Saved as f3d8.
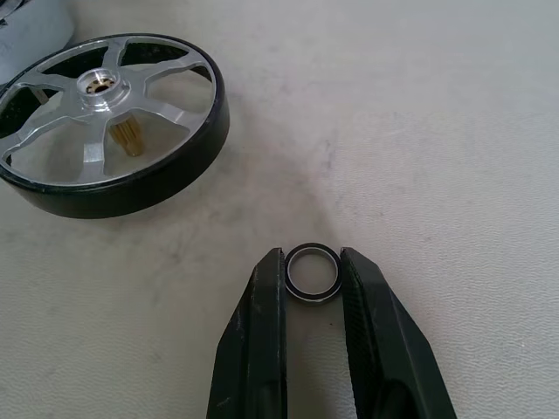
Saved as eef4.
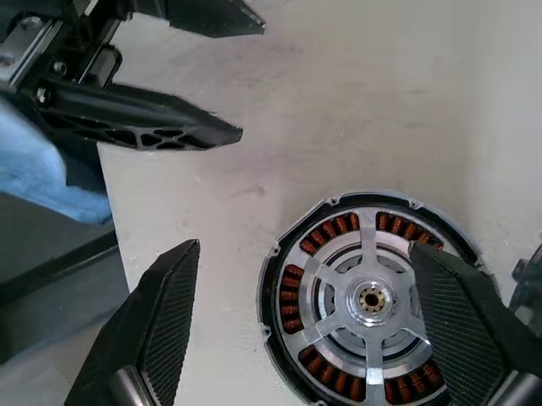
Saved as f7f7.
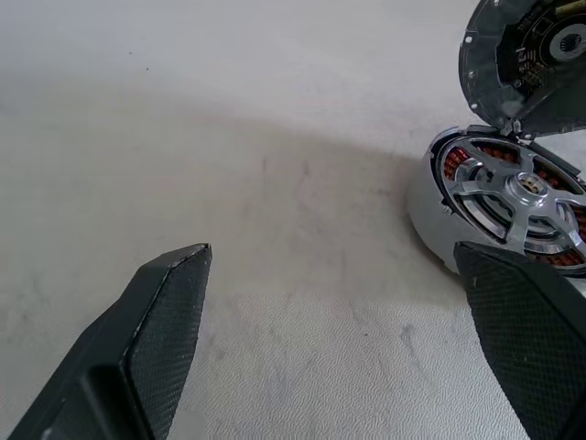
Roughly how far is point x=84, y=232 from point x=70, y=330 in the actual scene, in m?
0.032m
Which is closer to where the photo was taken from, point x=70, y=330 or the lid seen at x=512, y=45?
Point x=70, y=330
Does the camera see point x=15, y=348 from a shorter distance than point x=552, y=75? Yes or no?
Yes
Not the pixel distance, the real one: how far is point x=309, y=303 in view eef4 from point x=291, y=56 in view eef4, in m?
0.150m
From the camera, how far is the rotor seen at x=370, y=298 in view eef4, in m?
0.129m
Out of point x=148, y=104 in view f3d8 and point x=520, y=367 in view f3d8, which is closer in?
Point x=520, y=367 in view f3d8
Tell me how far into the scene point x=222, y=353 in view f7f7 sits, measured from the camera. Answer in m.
0.093m
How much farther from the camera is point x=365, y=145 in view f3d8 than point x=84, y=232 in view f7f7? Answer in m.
0.029m
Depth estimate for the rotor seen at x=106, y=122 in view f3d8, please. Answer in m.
0.110m
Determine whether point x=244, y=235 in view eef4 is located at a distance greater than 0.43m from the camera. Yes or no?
No
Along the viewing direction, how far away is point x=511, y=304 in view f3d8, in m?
0.100m
